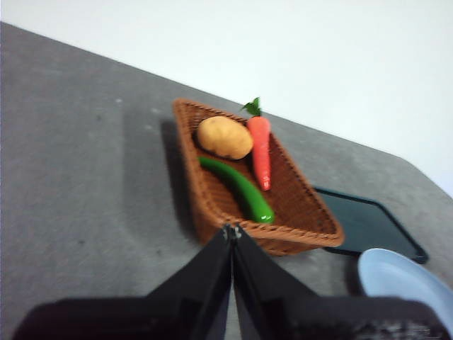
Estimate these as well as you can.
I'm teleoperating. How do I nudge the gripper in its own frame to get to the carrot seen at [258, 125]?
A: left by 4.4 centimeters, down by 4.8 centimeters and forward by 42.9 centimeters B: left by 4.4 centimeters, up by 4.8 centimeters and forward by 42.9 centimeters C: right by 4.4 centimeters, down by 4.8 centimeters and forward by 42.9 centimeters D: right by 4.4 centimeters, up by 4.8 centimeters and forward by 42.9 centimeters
C
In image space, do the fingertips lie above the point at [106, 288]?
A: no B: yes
B
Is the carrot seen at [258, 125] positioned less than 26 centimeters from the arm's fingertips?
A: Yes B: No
B
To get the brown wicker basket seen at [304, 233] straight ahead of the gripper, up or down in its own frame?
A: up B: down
B
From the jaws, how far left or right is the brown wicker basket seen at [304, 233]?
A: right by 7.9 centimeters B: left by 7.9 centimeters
A
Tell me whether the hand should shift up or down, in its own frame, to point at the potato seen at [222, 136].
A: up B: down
B
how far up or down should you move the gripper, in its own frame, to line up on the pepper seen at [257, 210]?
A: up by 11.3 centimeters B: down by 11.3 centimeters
B
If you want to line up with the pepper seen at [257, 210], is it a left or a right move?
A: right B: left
A
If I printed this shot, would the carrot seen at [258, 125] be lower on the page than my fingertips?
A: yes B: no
B
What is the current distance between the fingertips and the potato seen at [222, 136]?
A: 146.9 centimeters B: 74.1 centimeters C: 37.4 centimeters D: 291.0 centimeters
C
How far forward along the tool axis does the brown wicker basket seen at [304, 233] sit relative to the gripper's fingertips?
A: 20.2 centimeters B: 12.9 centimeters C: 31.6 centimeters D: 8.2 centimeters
A
